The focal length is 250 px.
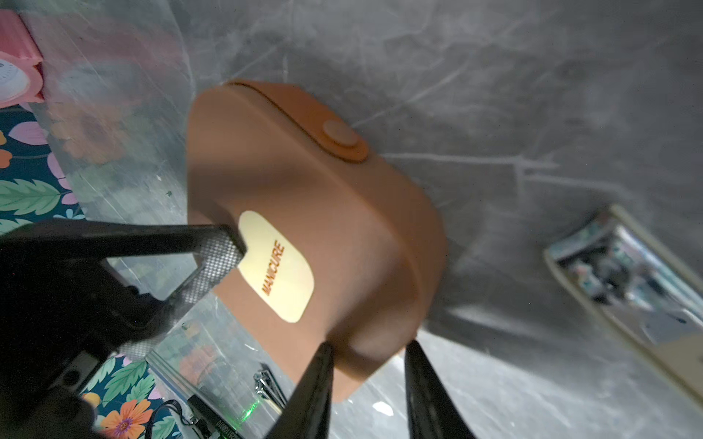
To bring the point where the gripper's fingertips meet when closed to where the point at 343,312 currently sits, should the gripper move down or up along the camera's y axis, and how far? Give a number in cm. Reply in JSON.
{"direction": "up", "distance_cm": 2.2}

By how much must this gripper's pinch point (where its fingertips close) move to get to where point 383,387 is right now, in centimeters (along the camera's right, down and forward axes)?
(1.4, 3.1, 3.2)

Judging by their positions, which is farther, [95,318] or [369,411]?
[369,411]

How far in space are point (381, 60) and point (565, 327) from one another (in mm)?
93

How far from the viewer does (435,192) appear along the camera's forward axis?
8.0cm

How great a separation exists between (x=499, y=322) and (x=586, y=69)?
7.1cm

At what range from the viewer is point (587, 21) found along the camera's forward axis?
0.169 ft

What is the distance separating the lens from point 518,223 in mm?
71

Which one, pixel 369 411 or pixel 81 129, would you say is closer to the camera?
pixel 369 411

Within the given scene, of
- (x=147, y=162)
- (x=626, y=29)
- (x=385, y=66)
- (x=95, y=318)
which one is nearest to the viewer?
(x=626, y=29)

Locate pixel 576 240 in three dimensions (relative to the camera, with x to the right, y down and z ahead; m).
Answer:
(0.059, 0.006, 0.065)

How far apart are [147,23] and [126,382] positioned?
0.65 meters

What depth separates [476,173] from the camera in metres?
0.07

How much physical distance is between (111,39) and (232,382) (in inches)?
10.83

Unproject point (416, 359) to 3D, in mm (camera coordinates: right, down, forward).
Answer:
(19, 42, 78)

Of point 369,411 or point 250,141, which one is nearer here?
point 250,141

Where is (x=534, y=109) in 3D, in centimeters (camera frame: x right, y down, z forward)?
(4.4, -2.5, 6.1)

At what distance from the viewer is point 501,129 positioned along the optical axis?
6.5 cm

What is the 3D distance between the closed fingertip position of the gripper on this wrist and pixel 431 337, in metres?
0.03

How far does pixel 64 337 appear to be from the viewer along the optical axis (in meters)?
0.10

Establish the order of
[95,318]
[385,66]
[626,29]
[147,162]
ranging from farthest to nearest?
[147,162], [95,318], [385,66], [626,29]

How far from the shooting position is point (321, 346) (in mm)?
86

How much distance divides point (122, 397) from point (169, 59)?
0.66 meters

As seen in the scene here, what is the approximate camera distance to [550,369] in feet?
0.27

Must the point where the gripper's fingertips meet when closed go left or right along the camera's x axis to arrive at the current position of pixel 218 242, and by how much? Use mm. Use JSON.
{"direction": "left", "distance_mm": 54}

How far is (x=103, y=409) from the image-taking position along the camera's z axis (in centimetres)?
47.3

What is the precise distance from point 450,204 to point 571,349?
55 millimetres
